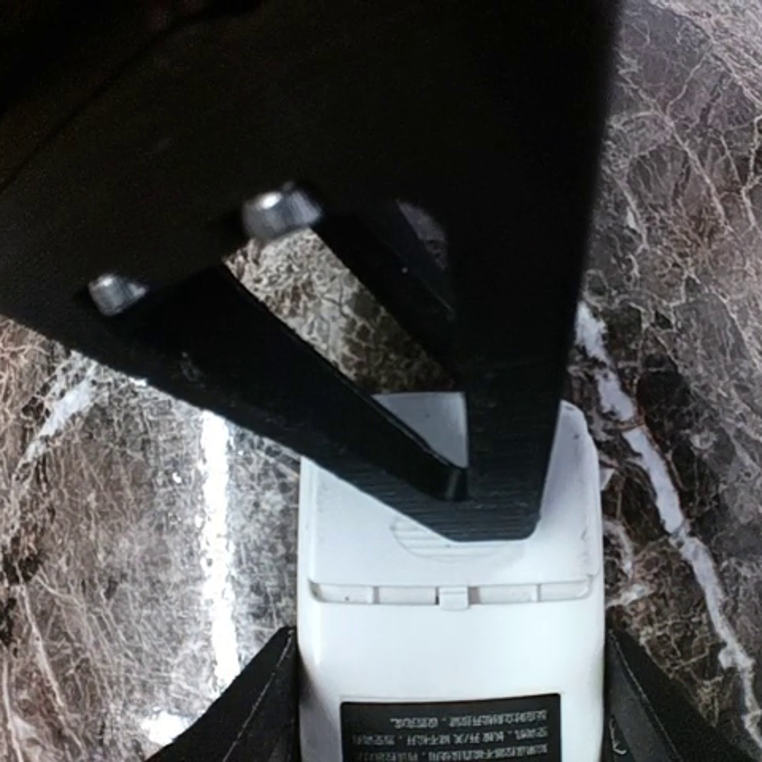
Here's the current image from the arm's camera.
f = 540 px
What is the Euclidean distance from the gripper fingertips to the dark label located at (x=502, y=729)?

About 1.9 centimeters

